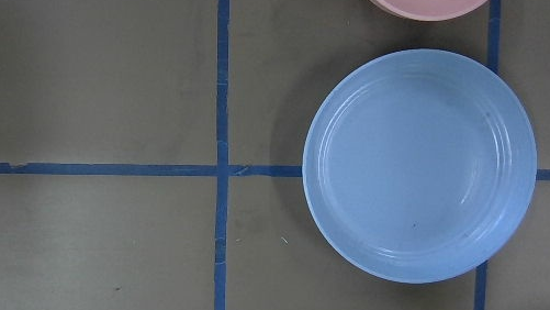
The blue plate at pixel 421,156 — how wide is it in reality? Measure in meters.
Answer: approximately 0.199 m
